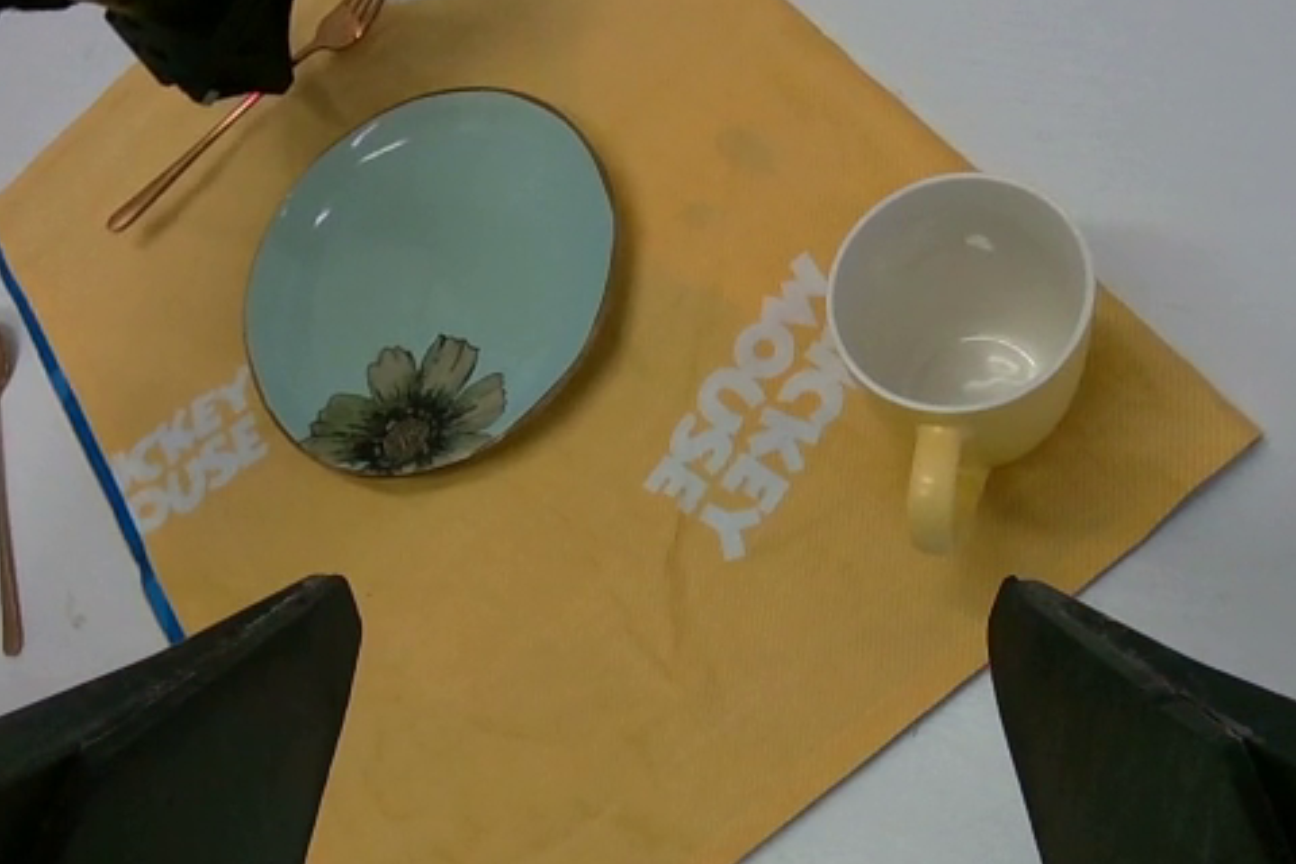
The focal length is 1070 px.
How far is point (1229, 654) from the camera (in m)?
0.36
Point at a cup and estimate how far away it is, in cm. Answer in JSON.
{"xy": [959, 303], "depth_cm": 39.4}
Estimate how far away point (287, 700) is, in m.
0.12
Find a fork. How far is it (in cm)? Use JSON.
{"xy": [355, 14], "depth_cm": 58.3}
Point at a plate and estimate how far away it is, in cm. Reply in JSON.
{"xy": [438, 257], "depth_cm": 51.1}
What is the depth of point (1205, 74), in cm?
42.0
